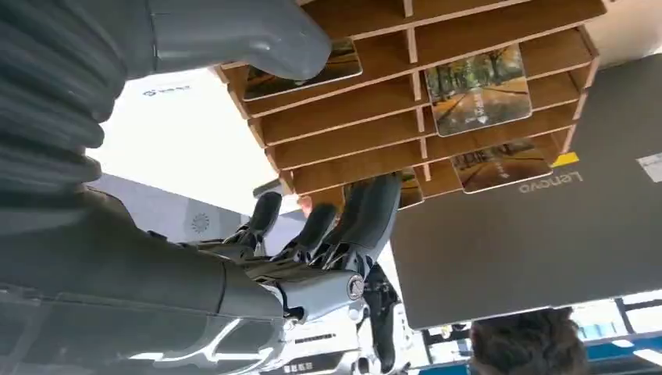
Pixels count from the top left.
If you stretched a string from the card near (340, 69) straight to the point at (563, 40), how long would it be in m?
0.143 m.

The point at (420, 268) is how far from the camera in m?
0.349 m.

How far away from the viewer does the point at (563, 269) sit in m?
0.308 m.

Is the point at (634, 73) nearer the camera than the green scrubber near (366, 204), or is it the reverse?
Can't see any green scrubber.

